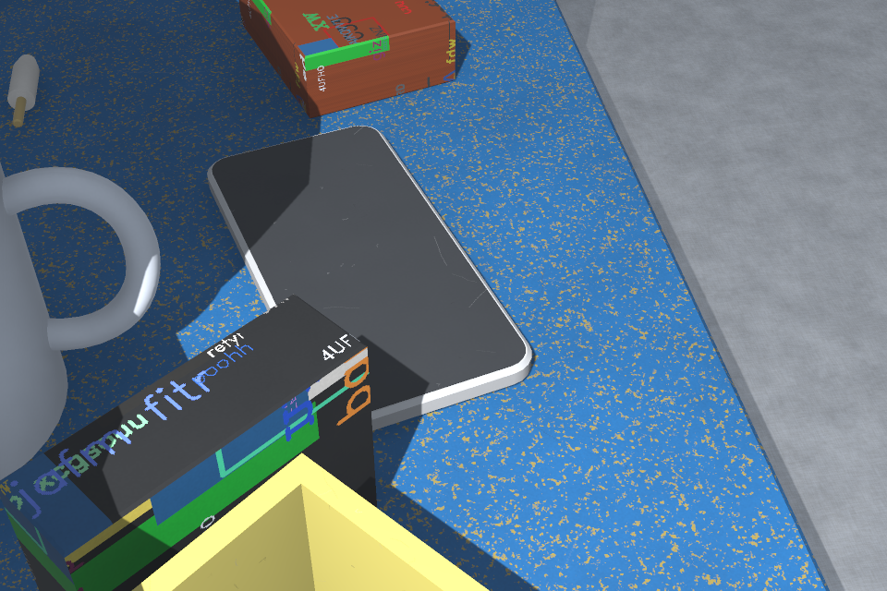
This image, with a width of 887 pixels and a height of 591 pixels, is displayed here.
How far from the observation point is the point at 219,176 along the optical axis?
0.43 m

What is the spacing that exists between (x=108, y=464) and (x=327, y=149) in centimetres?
21.6

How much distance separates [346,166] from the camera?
0.44m

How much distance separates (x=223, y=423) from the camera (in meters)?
0.27

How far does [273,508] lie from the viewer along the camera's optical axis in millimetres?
246

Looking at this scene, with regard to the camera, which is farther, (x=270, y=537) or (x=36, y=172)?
(x=36, y=172)

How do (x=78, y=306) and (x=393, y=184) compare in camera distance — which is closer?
(x=78, y=306)

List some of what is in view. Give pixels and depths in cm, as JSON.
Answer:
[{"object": "plug", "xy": [23, 87], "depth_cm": 47.6}]

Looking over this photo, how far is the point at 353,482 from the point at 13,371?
0.335 ft

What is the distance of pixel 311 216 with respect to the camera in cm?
41.7

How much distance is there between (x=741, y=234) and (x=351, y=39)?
1.36 m

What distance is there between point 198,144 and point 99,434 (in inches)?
8.77

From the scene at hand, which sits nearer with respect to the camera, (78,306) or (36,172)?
(36,172)

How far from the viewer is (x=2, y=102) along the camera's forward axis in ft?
1.59

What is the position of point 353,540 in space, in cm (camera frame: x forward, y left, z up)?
(24.7, 1.9, -5.3)

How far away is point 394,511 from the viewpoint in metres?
0.33

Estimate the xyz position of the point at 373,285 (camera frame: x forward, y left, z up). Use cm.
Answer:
(39.0, 2.4, 0.3)

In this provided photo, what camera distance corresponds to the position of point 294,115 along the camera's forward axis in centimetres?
47.9
